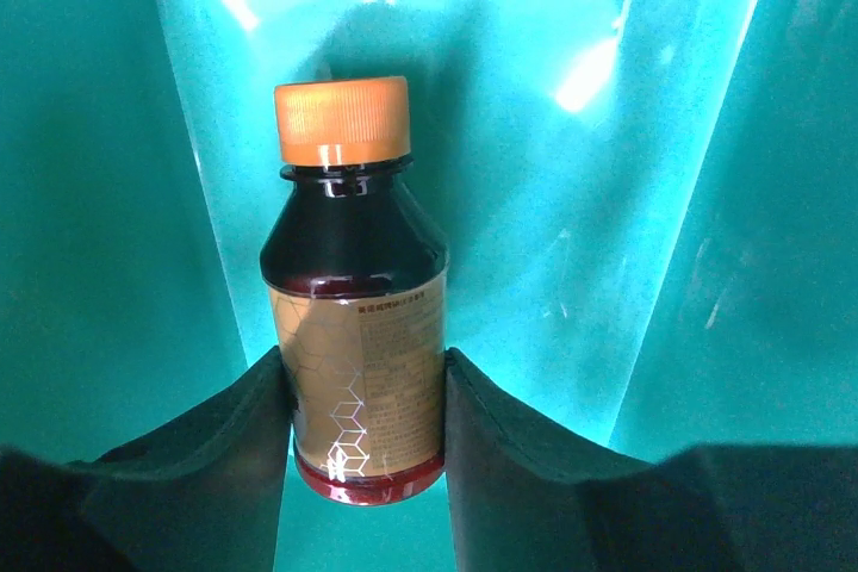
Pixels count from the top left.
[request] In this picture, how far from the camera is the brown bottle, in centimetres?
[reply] 11.1
